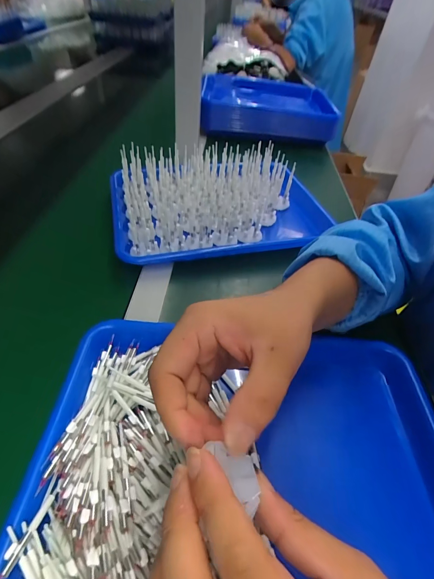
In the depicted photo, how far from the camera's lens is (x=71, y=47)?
167.1 cm

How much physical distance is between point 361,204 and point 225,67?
29.67 inches

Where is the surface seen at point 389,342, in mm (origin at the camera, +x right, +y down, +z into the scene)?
(229, 70, 403)

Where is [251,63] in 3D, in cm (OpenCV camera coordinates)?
(12.6, -82.3, 110.5)

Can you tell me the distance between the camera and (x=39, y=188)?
1.515m

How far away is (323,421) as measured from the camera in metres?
0.312

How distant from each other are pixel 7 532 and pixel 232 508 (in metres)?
0.168

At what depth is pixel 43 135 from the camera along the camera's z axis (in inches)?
54.09

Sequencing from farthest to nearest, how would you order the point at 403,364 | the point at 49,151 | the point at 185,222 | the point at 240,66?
the point at 49,151 → the point at 240,66 → the point at 185,222 → the point at 403,364

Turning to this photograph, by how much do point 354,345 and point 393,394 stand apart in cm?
6.0

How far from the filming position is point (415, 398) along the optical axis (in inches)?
11.99

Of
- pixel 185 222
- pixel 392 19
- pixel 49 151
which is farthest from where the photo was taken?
pixel 392 19

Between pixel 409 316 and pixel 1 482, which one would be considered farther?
pixel 1 482

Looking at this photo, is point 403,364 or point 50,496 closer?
point 50,496

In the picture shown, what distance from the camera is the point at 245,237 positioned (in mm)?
453

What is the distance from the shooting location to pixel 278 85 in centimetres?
91.8

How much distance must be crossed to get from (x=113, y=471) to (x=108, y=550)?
4.5 centimetres

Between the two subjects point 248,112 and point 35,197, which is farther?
point 35,197

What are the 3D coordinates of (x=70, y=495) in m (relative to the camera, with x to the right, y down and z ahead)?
(-0.099, 0.140, 0.206)

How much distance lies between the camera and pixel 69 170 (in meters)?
1.496

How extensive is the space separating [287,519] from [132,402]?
6.39 inches

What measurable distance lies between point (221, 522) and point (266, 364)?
0.078 meters

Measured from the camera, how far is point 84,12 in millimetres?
1323
